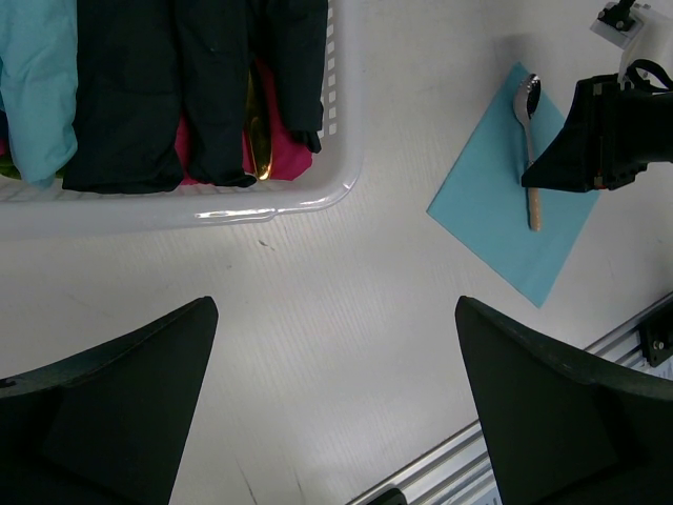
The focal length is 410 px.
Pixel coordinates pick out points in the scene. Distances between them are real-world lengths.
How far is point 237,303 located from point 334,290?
0.09m

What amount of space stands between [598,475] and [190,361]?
105 millimetres

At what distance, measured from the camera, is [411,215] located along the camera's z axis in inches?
15.87

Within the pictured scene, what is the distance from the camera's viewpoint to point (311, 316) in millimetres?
371

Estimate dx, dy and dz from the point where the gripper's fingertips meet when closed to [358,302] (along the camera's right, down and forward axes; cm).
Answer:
(2.0, 2.4, 23.9)

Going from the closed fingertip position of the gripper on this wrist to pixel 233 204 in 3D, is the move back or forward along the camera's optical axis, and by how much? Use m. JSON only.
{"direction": "forward", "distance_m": 0.084}

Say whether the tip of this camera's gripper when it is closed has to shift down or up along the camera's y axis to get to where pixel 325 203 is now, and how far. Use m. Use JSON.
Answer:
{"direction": "up", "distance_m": 0.051}

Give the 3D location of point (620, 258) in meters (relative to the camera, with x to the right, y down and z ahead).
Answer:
(0.373, -0.001, 0.539)

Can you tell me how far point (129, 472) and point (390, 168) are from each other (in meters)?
0.34

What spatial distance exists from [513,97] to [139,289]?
0.41 meters

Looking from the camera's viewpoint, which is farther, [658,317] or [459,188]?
[658,317]

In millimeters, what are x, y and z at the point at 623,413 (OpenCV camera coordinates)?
(44, 24, 62)

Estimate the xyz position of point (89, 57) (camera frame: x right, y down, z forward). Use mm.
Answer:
(-128, -104, 211)

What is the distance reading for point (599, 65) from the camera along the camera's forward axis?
19.27 inches

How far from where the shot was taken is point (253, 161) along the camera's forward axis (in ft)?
0.87

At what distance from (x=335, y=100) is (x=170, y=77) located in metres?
0.10

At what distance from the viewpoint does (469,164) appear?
0.42m

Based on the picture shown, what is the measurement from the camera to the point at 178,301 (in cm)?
32.5

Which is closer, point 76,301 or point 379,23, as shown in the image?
point 76,301

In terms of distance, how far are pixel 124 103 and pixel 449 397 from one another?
0.40 meters

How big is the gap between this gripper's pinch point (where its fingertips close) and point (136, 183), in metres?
0.14

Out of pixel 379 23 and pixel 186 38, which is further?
pixel 379 23

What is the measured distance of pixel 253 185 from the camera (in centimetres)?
26.0

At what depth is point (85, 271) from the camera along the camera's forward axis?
0.30 metres

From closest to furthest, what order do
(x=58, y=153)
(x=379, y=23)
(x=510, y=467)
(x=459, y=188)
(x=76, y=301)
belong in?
(x=510, y=467) → (x=58, y=153) → (x=76, y=301) → (x=379, y=23) → (x=459, y=188)

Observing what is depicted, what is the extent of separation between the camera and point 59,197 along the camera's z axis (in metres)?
0.21

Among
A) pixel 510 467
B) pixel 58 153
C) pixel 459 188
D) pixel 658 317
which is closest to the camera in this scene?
pixel 510 467
